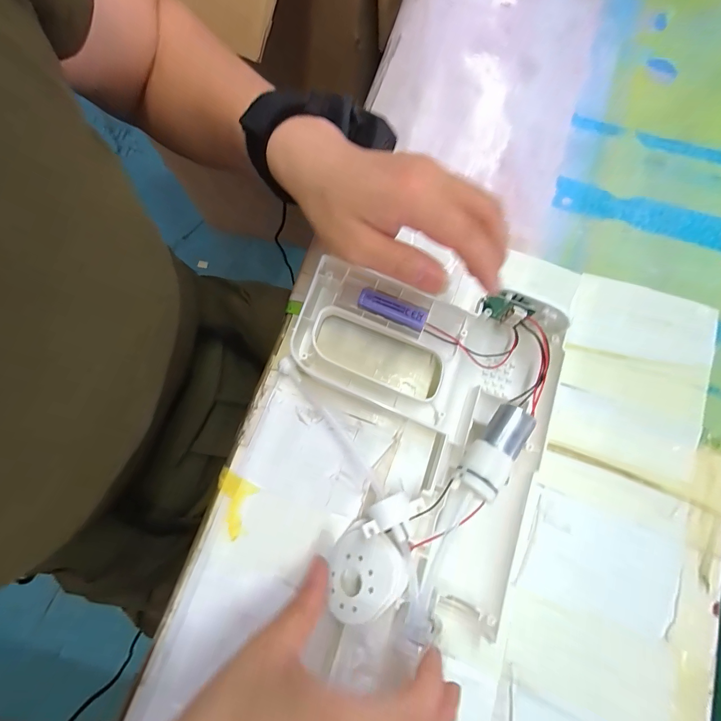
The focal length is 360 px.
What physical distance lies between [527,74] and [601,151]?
0.104 metres

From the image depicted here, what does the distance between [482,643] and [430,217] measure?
10.28 inches

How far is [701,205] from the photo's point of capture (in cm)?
30.5

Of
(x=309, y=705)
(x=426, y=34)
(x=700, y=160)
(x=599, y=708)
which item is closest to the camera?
(x=309, y=705)

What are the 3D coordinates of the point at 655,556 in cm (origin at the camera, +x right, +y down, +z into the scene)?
(19.7, 13.1, 24.0)

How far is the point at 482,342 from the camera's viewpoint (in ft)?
0.925

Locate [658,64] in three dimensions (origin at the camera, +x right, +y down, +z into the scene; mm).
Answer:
(281, -279, 339)

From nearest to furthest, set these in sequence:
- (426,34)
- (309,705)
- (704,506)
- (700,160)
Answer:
(309,705)
(704,506)
(700,160)
(426,34)

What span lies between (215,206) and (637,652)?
1.115 m

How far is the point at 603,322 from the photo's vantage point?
10.92 inches

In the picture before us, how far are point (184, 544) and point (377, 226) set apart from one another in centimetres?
34.8

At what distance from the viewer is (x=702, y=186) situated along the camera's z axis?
30.6 centimetres

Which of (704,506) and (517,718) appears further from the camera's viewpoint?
(704,506)

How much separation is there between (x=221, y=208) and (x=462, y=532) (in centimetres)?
101.3

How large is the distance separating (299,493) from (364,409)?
0.074 metres

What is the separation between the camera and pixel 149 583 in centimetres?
36.1

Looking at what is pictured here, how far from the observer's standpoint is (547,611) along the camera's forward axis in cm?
23.7

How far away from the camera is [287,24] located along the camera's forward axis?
0.430m

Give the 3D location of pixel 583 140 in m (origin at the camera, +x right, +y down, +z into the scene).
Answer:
(0.198, -0.196, 0.319)

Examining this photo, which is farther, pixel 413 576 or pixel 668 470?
pixel 668 470

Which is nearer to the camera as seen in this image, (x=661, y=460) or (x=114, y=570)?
(x=661, y=460)

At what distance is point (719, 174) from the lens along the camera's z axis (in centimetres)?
30.8

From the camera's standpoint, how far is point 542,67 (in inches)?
13.20
